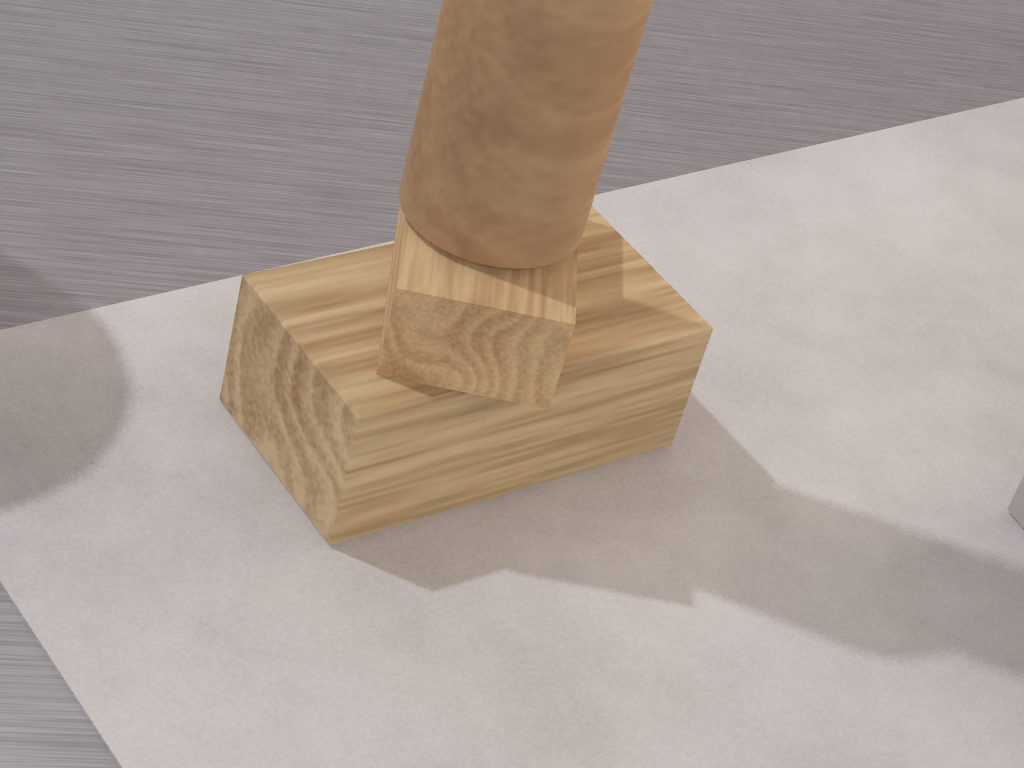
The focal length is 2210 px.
Question: Give the depth of the block at x=439, y=437 relative to the camera. Use meters.
Answer: Looking through the camera, the block at x=439, y=437 is about 0.416 m away.

Question: Compared with pixel x=330, y=326, is pixel x=390, y=226 farther from the camera? True or false?
Answer: true

Question: Which is nearer to us in this shot, pixel x=184, y=142 or pixel x=269, y=400?
Answer: Comparing pixel x=184, y=142 and pixel x=269, y=400, the smaller distance from the camera belongs to pixel x=269, y=400.

Question: Pick the nearer of pixel x=610, y=199 and pixel x=742, y=631.
Answer: Looking at pixel x=610, y=199 and pixel x=742, y=631, the camera sits closer to pixel x=742, y=631.

Question: How far is pixel x=742, y=631 located from the block at x=439, y=437 in meters?
Answer: Measured in 3D, the distance from pixel x=742, y=631 to the block at x=439, y=437 is 0.070 m.

Question: depth from camera for pixel x=263, y=186
Use meters.
Answer: Relative to the camera, pixel x=263, y=186 sits at a depth of 0.505 m.

